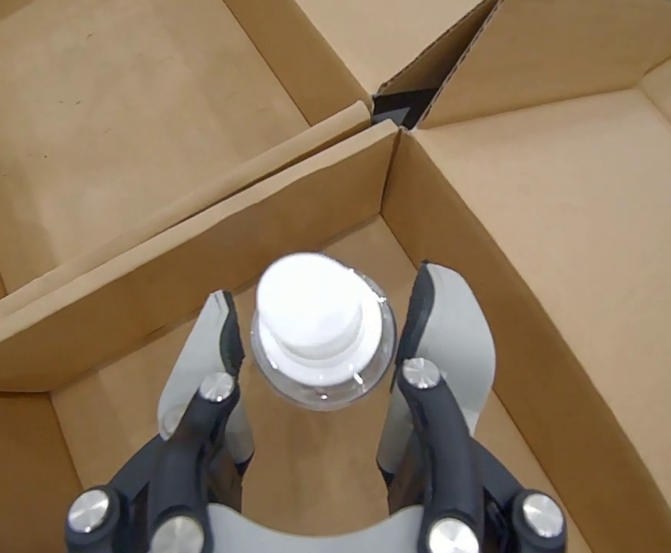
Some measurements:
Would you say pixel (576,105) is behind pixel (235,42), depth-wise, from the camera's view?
No
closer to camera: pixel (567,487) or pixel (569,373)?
Pixel (569,373)
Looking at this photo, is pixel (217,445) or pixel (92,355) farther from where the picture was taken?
Pixel (92,355)
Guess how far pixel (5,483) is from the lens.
13.5 cm
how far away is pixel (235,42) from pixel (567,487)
31.6 cm
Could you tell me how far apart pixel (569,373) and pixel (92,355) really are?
20.7 cm
